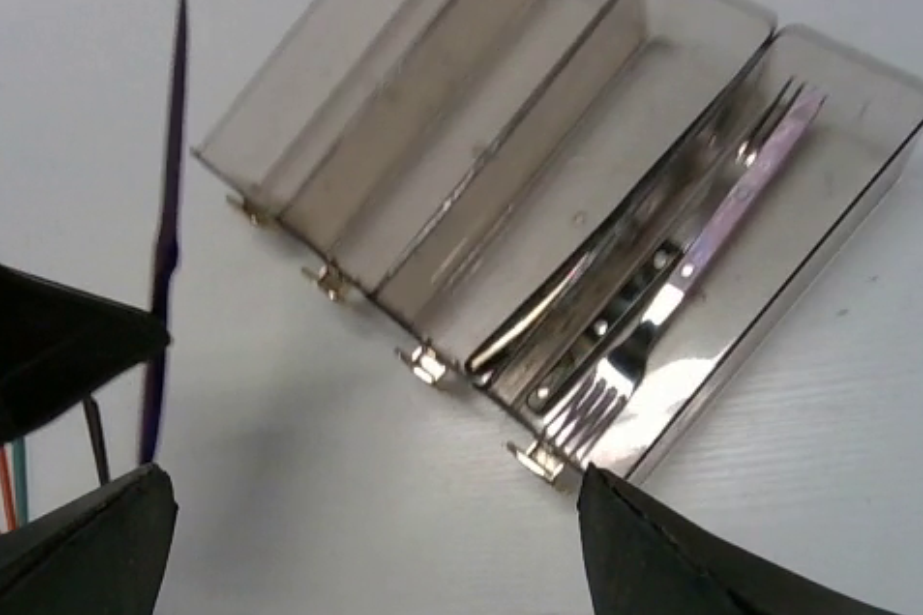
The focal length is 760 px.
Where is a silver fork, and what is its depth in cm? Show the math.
Position in the image: (585, 410)
Edge pixels: (529, 466), (810, 91)
Size in pixels = √((810 − 529)² + (466 − 91)²) = 469 px
Physical size ≈ 23.7 cm
Depth = focal length × physical size ÷ size in pixels = 760 × 23.7 ÷ 469 = 38.4 cm
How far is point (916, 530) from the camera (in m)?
0.344
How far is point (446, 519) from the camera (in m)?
0.424
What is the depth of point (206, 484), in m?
0.482
